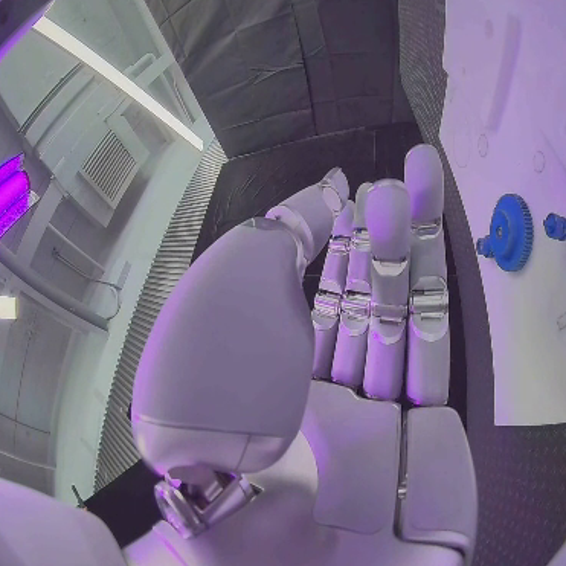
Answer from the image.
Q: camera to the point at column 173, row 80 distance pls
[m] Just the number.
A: 1.92
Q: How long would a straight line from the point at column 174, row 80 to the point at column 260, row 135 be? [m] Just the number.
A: 1.93
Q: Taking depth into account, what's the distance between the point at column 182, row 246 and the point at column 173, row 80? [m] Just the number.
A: 2.18
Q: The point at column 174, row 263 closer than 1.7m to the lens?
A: yes
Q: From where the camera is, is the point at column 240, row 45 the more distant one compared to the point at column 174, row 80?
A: no
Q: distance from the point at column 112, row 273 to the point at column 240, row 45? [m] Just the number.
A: 1.69
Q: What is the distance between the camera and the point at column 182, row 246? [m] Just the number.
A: 1.20
